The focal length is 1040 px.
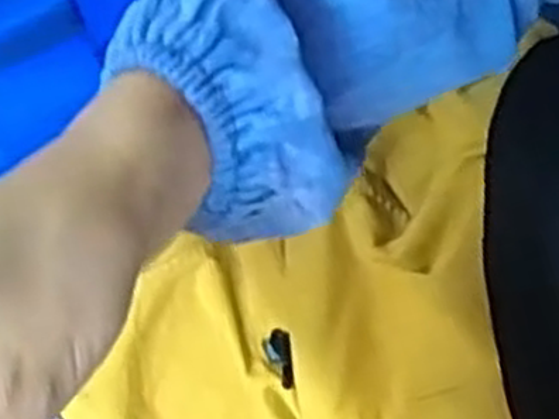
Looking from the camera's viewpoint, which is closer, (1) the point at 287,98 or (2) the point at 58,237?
(2) the point at 58,237

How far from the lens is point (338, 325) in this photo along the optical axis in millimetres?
489

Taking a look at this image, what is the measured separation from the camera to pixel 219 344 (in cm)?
50.5

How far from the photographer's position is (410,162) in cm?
49.2

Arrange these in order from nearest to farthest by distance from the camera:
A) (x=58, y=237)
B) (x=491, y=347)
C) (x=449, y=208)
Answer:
(x=58, y=237), (x=491, y=347), (x=449, y=208)

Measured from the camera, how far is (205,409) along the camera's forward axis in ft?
1.665

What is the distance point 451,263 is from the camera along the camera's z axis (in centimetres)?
44.1

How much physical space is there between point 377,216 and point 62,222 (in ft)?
0.804

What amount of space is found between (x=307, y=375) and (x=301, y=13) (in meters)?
0.225

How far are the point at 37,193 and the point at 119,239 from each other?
2.3cm

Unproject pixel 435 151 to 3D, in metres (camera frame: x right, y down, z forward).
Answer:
(0.072, -0.027, 0.490)

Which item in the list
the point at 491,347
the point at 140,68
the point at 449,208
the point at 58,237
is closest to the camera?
the point at 58,237

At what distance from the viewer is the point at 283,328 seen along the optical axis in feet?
1.644

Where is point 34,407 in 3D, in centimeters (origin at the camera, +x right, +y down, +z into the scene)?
(-5.7, 4.6, 23.7)

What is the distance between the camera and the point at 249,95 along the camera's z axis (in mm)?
286

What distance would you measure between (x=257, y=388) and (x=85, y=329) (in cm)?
26.6

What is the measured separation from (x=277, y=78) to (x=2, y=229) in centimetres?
8.9

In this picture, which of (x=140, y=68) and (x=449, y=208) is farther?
(x=449, y=208)

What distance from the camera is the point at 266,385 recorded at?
1.625 ft

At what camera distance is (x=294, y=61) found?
0.289 metres

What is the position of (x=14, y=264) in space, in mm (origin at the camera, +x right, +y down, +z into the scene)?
(-62, 13, 240)

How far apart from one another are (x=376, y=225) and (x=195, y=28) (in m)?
0.207
